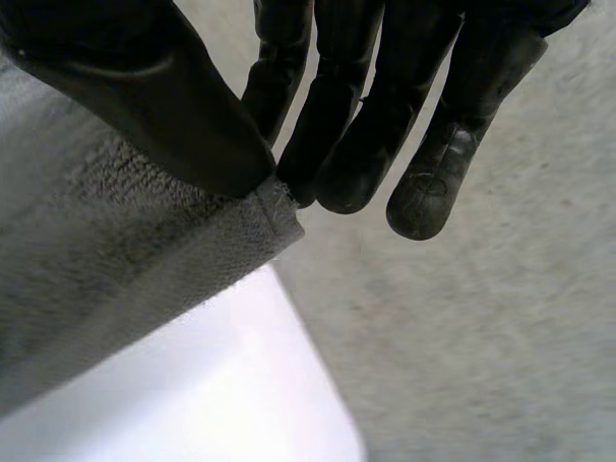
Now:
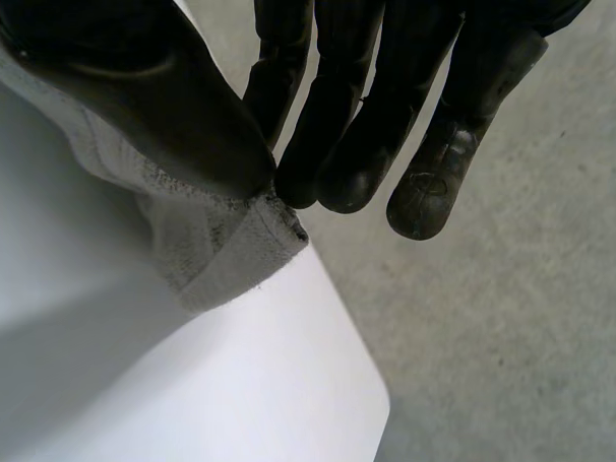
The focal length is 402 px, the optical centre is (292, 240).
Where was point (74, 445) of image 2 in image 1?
out of view
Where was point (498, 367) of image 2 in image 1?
[481, 420]
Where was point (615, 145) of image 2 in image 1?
[601, 179]
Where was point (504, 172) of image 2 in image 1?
[483, 206]
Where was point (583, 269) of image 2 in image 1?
[572, 315]
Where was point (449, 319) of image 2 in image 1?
[427, 365]
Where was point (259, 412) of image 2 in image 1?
out of view
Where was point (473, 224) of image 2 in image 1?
[450, 263]
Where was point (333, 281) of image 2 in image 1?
[303, 321]
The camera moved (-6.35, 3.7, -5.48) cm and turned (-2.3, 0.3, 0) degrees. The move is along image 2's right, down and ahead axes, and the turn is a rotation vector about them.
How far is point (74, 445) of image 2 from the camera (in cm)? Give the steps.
Match in image 1: out of view, so can't triangulate
Estimated depth ≈ 27.9 cm
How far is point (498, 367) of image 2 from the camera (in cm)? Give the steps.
Match in image 1: (481, 420)
Lens distortion: small
Corrected for the turn = (481, 420) rotated by (2.3, -0.3, 0) degrees = (475, 401)
Disparity in y = 401 - 367 = 34 px
Pixels from centre = 401 - 240 = 161 px
Depth = (focal length * move down - pixels from centre * move ahead) / disparity = (402 * 3.7 - 161 * (-5.48)) / 34 = (1487.4 - (-882.28)) / 34 = 2369.68 / 34 = 69.7 cm
